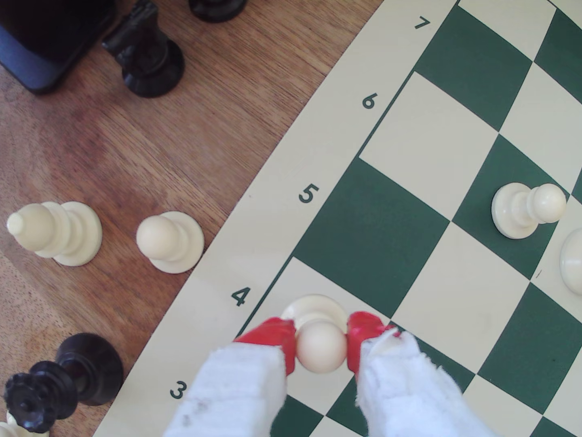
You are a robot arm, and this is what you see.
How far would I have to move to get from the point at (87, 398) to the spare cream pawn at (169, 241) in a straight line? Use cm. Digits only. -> 6.0
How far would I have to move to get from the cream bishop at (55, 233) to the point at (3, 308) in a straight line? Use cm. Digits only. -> 5.2
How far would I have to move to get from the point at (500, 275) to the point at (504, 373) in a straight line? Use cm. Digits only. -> 3.5
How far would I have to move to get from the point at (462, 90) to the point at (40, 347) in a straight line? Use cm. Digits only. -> 17.4
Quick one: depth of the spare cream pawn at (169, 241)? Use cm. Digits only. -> 12.7
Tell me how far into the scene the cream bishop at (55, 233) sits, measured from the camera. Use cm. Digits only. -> 12.6
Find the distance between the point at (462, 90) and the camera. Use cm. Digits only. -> 16.2
